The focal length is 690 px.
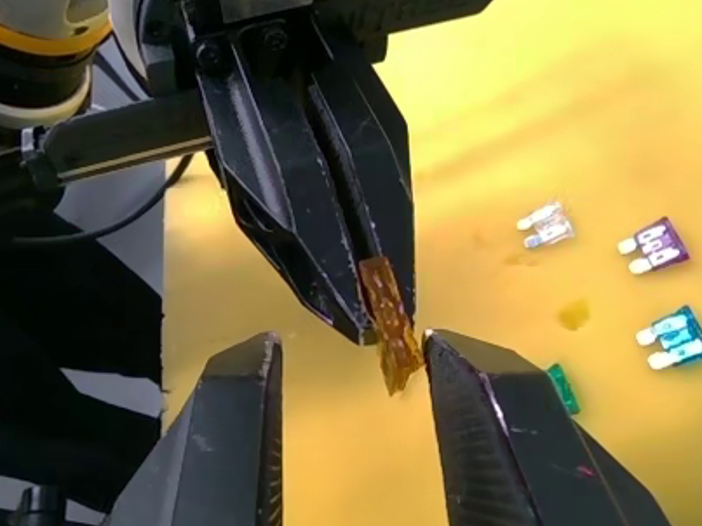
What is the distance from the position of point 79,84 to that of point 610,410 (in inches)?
9.14

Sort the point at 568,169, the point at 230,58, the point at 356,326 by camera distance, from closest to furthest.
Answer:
the point at 356,326
the point at 230,58
the point at 568,169

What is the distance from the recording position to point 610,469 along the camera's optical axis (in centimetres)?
6.8

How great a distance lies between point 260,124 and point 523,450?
8.1cm

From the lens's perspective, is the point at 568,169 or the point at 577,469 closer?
the point at 577,469

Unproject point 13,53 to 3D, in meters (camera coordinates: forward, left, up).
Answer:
(0.242, 0.124, 0.077)

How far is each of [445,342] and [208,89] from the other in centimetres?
7.3

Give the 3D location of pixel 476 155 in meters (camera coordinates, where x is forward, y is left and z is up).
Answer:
(0.318, -0.056, 0.048)

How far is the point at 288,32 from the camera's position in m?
0.143

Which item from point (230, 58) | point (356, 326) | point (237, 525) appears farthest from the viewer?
point (230, 58)

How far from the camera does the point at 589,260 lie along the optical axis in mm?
263

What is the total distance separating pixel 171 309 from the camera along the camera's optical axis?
35.1cm

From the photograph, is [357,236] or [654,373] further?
[654,373]

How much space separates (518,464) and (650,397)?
17.9 centimetres

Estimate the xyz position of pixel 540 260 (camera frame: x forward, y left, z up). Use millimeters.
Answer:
(272, -73, 1)

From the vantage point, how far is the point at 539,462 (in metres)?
0.067

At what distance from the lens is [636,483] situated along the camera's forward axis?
0.221ft

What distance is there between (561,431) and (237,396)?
0.034 meters

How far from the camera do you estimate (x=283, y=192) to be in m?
0.117

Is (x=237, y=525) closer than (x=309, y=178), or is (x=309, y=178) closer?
(x=237, y=525)

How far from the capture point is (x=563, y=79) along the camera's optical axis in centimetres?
32.6

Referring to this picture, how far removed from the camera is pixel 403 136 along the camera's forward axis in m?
0.128

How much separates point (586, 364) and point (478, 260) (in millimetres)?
64
